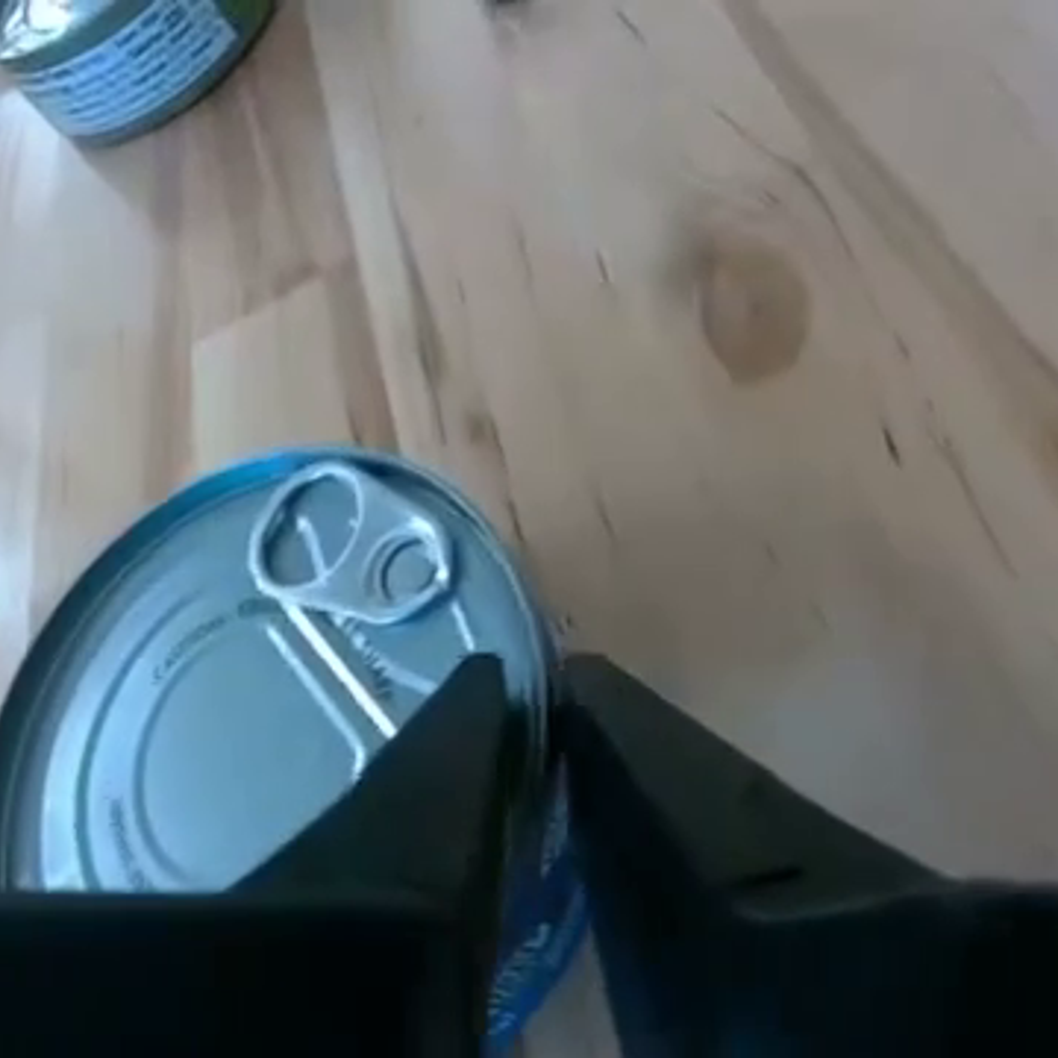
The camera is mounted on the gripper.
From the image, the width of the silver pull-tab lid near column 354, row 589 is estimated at 2 cm.
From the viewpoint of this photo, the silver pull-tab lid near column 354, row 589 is 13 cm away.
